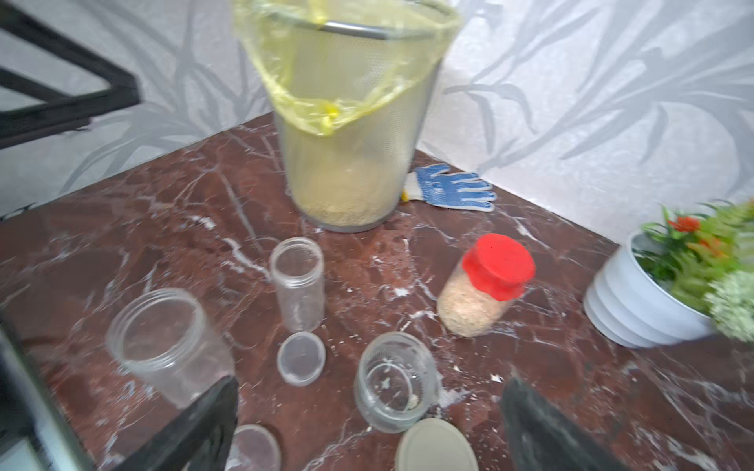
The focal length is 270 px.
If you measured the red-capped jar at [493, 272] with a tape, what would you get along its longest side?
134 mm
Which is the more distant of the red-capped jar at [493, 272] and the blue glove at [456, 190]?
the blue glove
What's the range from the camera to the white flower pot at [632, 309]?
338 mm
